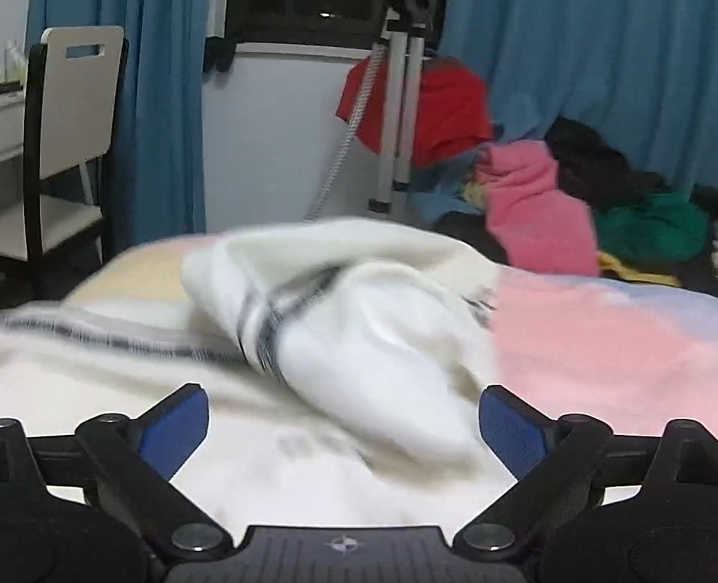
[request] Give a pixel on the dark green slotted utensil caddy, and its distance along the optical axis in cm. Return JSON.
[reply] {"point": null, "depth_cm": null}
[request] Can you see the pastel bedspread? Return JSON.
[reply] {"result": true}
